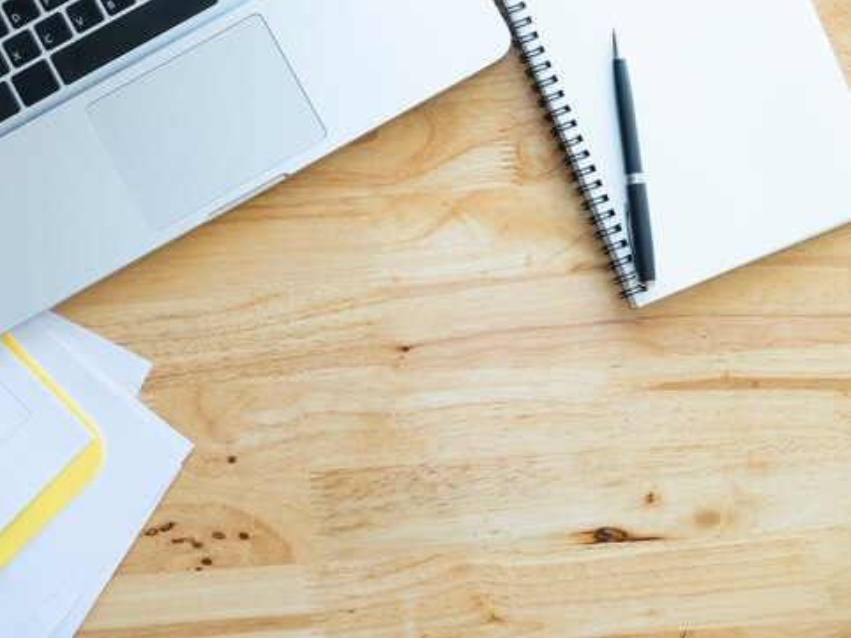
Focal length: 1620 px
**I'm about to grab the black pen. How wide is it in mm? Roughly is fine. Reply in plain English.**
A gripper closing on the black pen needs an opening of about 10 millimeters.

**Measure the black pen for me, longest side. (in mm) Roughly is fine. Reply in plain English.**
Lengthwise, the black pen comes in at around 139 millimeters.

